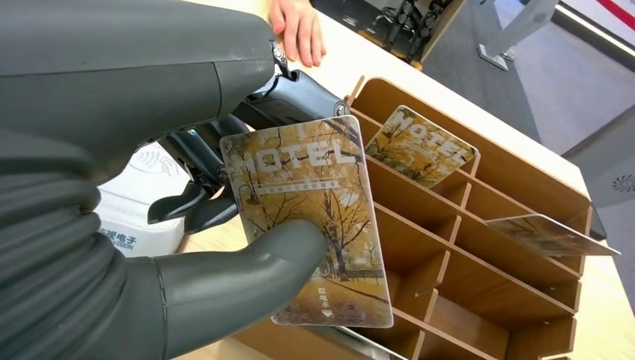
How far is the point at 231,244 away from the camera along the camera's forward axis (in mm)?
271

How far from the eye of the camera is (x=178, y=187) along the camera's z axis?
0.249 meters
